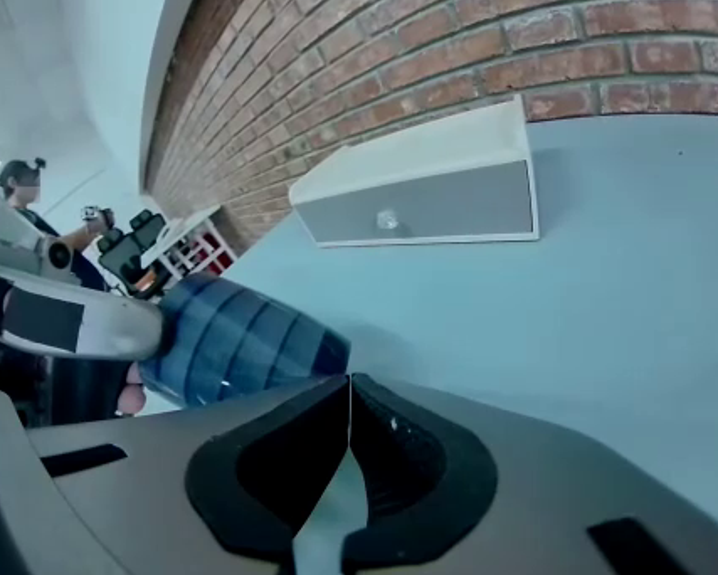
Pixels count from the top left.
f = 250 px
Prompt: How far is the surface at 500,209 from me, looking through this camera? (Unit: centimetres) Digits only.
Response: 16.5

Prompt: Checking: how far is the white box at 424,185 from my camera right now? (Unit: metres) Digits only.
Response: 0.182

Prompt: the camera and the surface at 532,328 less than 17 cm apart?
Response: Yep

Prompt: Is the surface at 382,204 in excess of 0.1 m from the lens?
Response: Yep

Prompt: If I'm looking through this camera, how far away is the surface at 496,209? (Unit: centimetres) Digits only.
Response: 16.6

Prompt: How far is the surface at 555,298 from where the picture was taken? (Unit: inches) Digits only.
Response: 5.3

